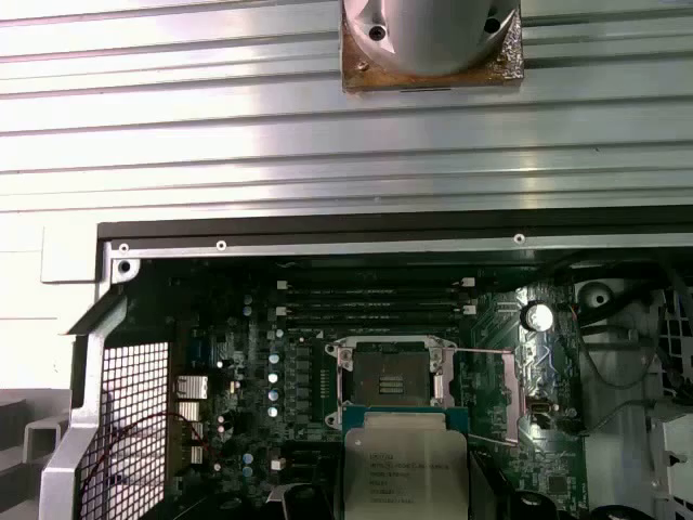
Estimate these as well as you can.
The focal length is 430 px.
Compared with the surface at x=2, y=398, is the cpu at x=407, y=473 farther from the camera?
Nope.
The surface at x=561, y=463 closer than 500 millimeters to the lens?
Yep.
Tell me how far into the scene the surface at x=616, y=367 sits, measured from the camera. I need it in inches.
10.4 inches.
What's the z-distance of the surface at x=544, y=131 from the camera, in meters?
0.238 meters.
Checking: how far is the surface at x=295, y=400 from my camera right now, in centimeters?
32.6 centimeters.
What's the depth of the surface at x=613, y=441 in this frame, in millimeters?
261 millimeters.
